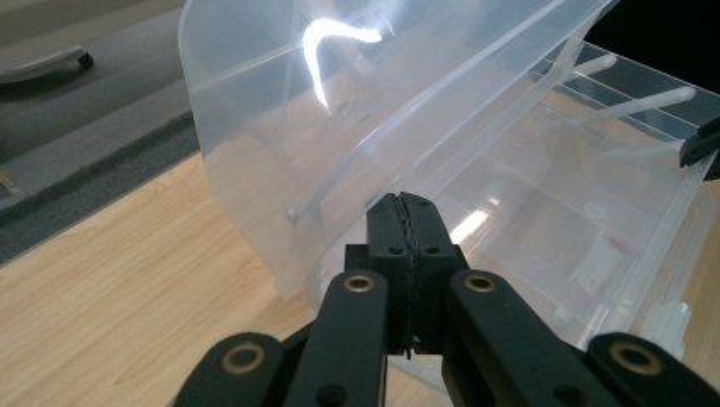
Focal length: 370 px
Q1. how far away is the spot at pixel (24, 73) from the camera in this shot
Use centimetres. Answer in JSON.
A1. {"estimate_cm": 121.4}

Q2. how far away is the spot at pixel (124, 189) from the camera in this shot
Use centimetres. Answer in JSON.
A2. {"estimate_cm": 110.9}

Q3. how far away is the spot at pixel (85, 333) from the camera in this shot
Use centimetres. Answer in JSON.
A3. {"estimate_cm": 32.5}

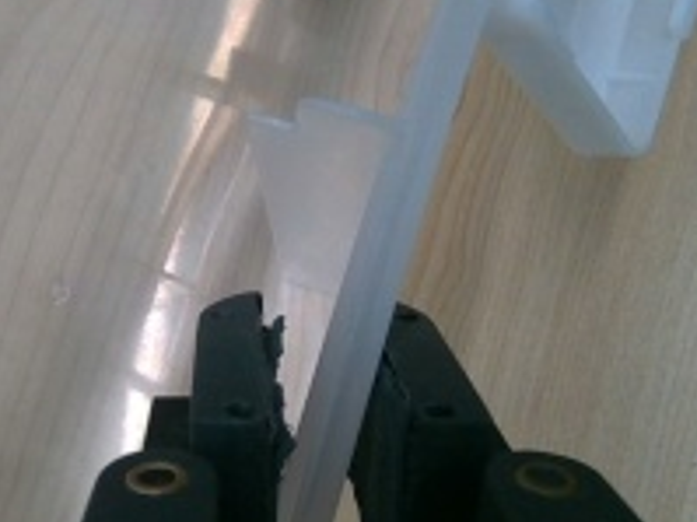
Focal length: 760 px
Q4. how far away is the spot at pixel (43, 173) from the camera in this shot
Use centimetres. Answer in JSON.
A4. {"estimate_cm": 18.6}

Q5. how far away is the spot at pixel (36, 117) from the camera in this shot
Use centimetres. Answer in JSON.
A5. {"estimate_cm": 18.9}

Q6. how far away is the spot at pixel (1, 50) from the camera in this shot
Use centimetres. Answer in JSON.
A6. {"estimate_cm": 19.3}

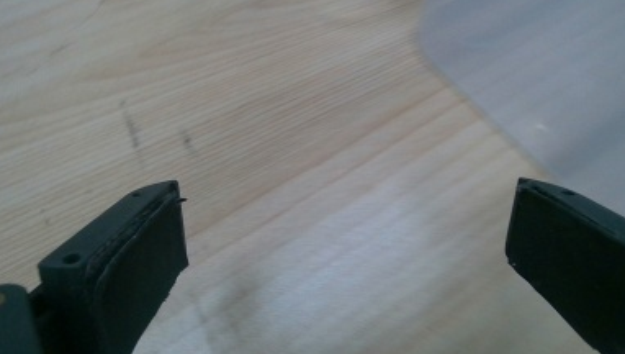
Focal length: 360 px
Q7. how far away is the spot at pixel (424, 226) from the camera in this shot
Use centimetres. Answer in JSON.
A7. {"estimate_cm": 13.5}

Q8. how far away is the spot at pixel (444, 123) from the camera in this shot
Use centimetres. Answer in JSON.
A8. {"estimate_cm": 15.5}

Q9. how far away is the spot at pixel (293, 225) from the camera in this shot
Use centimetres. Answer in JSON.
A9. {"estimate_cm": 13.7}

